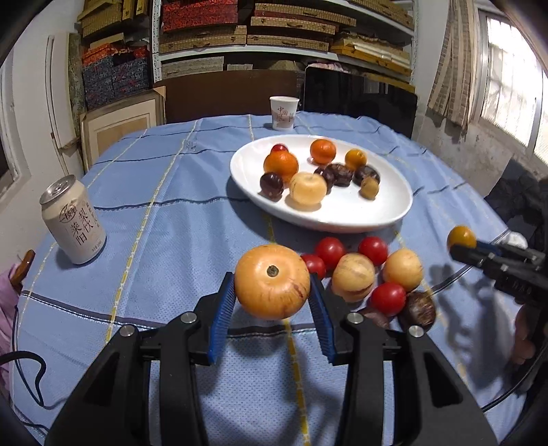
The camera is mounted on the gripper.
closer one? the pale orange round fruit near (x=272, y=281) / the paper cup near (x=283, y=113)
the pale orange round fruit
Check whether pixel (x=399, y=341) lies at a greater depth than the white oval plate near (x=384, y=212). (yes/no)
no
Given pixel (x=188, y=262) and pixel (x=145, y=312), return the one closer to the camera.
pixel (x=145, y=312)
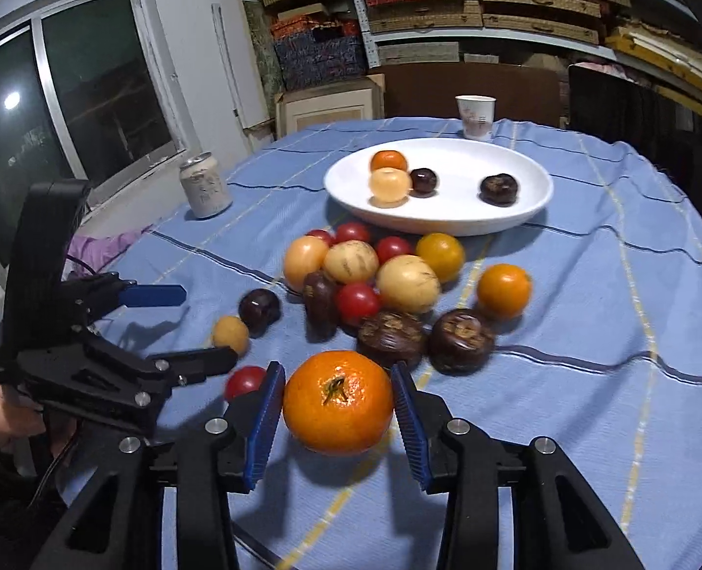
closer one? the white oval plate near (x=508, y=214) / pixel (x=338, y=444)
pixel (x=338, y=444)
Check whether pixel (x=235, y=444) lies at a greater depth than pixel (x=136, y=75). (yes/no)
no
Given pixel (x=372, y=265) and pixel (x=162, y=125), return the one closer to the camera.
pixel (x=372, y=265)
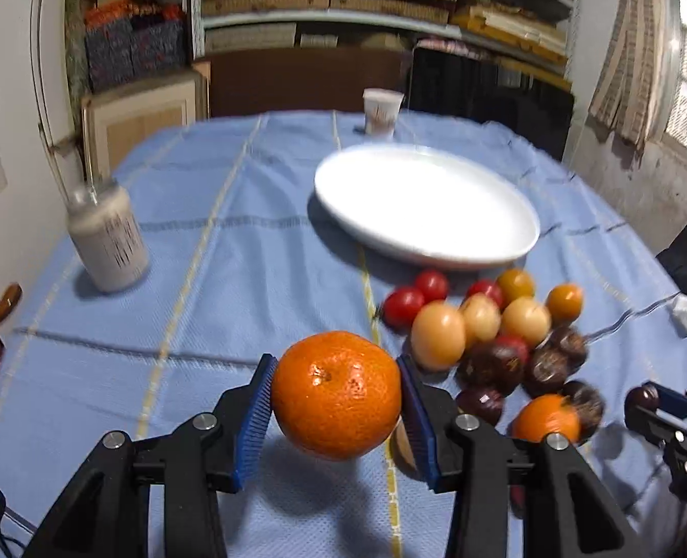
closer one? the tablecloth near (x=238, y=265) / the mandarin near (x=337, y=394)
the mandarin
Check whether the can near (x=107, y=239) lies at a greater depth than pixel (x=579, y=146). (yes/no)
no
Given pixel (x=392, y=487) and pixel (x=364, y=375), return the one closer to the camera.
pixel (x=364, y=375)
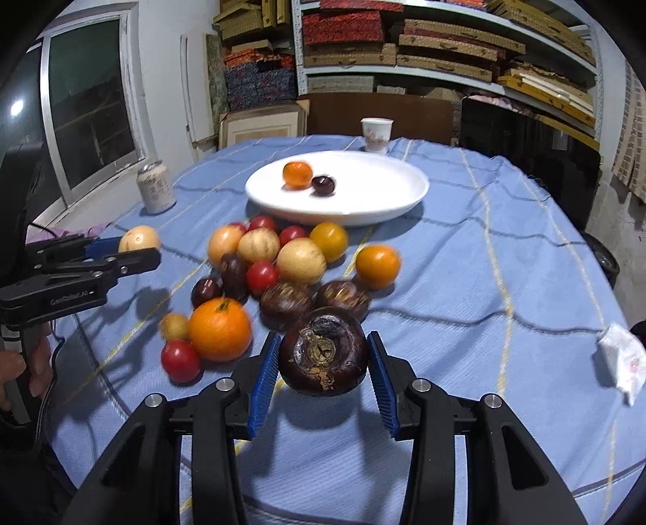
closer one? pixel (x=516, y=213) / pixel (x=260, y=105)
pixel (x=516, y=213)
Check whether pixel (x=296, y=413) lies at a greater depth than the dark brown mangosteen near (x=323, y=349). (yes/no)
yes
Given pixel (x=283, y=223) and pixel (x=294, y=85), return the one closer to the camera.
pixel (x=283, y=223)
